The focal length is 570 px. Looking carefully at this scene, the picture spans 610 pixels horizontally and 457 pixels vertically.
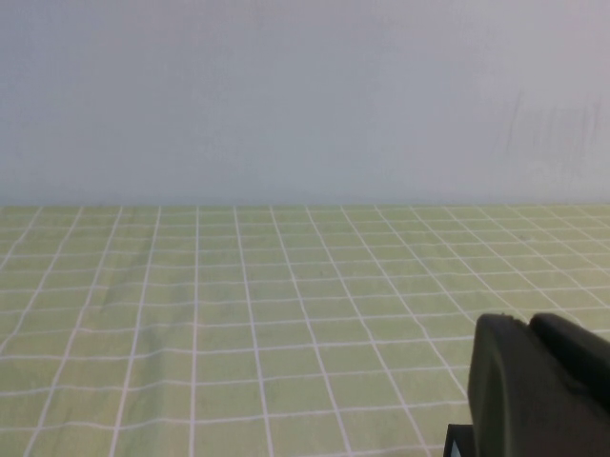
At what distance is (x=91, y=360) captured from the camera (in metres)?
0.446

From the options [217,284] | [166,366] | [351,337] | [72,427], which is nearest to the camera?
[72,427]

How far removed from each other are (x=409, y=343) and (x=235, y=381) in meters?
0.154

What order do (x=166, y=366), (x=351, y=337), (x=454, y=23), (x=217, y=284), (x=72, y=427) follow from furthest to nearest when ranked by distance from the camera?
1. (x=454, y=23)
2. (x=217, y=284)
3. (x=351, y=337)
4. (x=166, y=366)
5. (x=72, y=427)

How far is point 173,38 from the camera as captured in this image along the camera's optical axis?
67.0 cm

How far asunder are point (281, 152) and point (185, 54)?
0.170 metres

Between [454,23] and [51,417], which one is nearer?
[51,417]

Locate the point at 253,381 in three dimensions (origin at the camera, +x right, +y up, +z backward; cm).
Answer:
(-3.6, -10.8, -43.1)

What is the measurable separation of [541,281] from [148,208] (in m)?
0.491

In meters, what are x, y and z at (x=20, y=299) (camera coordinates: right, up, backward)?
(-0.254, -0.057, -0.526)

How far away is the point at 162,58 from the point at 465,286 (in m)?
0.430

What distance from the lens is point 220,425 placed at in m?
0.385

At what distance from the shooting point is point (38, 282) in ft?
1.832

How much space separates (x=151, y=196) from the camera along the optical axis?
0.758 meters

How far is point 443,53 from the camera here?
2.385 ft

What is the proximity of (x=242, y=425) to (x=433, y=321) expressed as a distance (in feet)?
0.716

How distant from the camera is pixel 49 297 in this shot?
0.532m

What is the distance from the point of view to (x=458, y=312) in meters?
0.545

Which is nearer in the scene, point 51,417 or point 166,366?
point 51,417

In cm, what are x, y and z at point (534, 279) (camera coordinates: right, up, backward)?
(24.8, -4.6, -61.8)

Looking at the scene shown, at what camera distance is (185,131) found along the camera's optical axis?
726 millimetres

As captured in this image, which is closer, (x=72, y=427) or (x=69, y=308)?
(x=72, y=427)

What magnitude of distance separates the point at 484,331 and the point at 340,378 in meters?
0.343
